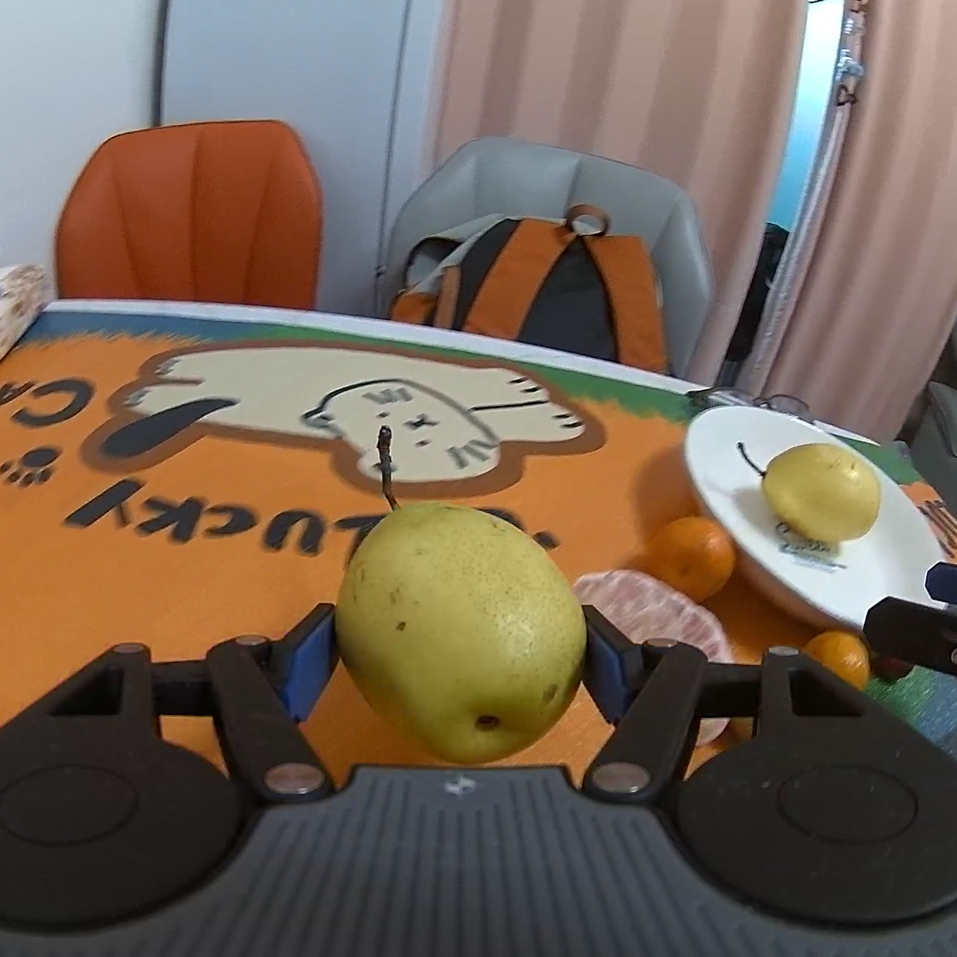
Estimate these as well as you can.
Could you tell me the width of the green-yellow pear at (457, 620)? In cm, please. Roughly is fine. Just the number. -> 6
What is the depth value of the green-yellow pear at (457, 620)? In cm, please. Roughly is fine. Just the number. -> 12
